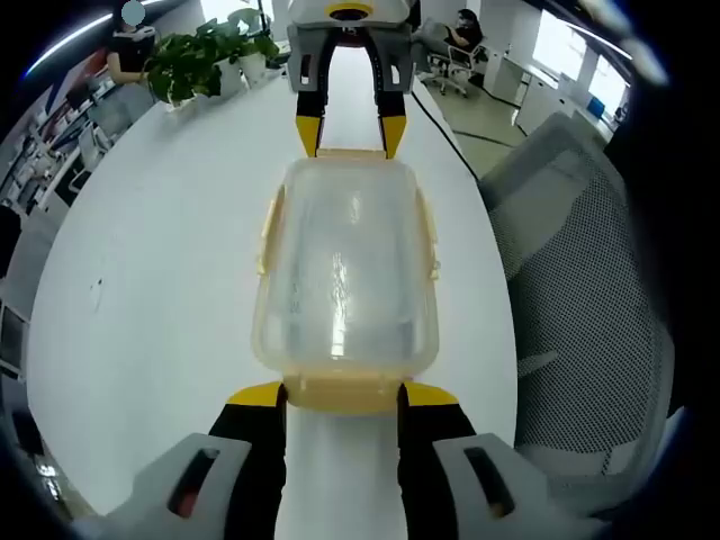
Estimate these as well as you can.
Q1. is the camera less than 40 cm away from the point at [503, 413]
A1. Yes.

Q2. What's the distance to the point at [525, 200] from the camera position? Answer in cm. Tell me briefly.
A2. 24 cm.

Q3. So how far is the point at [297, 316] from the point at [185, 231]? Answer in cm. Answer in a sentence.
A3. My estimate is 22 cm.

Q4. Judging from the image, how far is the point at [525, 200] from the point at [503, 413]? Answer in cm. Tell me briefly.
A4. Roughly 26 cm in a straight line.

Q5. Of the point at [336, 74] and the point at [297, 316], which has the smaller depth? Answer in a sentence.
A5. The point at [297, 316] is closer.

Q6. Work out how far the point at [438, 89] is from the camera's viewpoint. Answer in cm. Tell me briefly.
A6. Depth: 220 cm.

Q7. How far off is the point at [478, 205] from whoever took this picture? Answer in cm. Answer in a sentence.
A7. The camera is 28 cm from the point at [478, 205].

